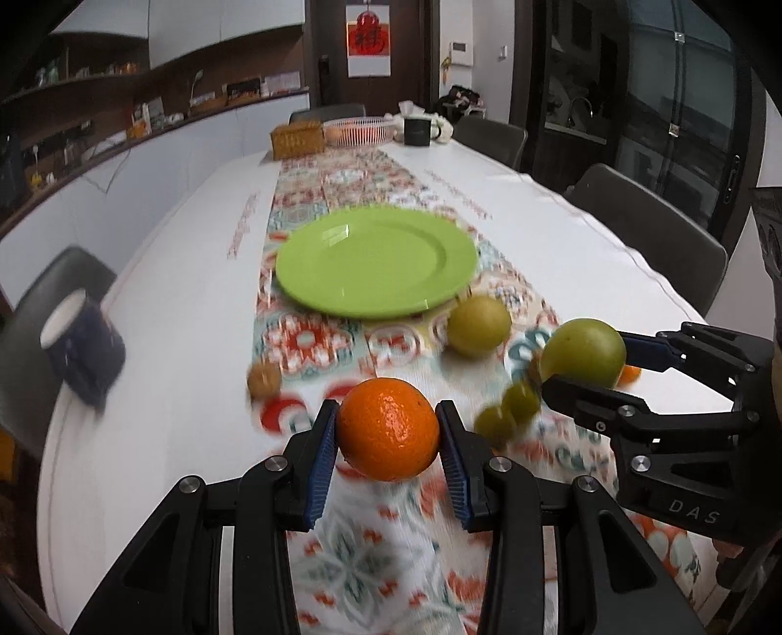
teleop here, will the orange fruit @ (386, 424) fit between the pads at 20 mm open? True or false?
false
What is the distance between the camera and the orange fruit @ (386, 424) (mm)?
The orange fruit @ (386, 424) sits about 96 mm away.
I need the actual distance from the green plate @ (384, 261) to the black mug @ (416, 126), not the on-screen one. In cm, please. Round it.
Around 72 cm.
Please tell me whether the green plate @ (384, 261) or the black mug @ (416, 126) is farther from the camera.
My answer is the black mug.
